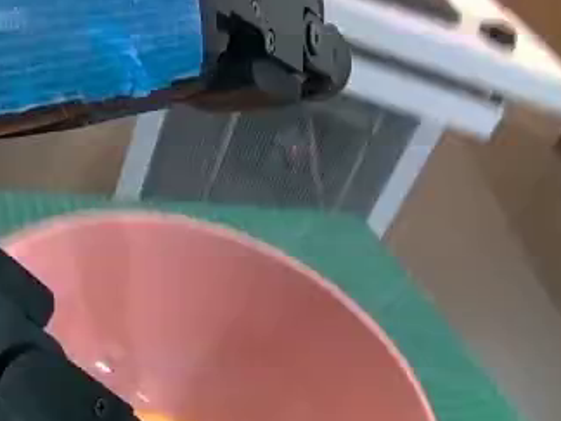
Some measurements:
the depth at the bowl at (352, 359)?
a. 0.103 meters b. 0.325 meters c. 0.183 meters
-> b.
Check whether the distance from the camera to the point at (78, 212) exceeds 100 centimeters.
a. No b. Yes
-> a.
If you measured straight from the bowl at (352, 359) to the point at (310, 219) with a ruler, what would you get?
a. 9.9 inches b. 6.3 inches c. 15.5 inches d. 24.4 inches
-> a.
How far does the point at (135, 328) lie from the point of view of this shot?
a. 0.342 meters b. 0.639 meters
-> a.
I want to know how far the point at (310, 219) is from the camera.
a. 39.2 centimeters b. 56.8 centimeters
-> b.
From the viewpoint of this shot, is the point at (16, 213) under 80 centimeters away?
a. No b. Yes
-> b.
